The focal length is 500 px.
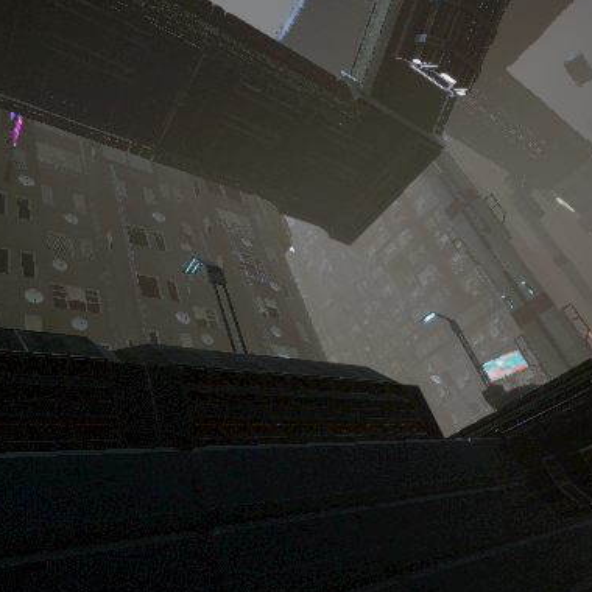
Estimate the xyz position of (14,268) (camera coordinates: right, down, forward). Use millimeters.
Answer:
(-10122, -940, 17355)

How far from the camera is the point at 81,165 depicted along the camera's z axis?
1015 inches

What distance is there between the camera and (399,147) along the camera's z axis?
2316 centimetres

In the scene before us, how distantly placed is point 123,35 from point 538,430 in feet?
50.8

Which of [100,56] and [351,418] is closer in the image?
[351,418]

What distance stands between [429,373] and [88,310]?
134ft

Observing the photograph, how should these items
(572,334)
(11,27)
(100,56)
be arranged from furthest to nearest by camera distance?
(572,334) > (100,56) > (11,27)

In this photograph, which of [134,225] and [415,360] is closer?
[134,225]

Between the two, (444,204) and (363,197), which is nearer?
(363,197)

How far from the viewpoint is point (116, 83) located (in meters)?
16.7

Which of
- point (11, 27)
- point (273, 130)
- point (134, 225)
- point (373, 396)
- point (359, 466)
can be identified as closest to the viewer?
point (359, 466)

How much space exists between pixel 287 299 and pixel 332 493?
2338cm

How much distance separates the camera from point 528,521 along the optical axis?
28.7 ft

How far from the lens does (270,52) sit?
1867 centimetres

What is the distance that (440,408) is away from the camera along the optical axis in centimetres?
5549

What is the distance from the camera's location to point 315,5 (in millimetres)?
33086

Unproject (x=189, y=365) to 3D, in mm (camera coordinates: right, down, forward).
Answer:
(-1527, 1003, 6905)

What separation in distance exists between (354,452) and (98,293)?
56.0ft

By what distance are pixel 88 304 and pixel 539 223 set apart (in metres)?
44.4

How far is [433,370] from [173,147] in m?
45.1

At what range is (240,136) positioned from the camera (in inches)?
787

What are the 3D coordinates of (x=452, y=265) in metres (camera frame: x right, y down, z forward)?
(17.12, -2.95, 58.04)

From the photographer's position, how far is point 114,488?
4.55 metres
